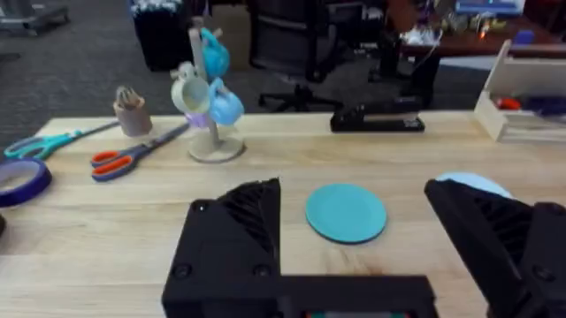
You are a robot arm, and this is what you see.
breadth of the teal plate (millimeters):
116
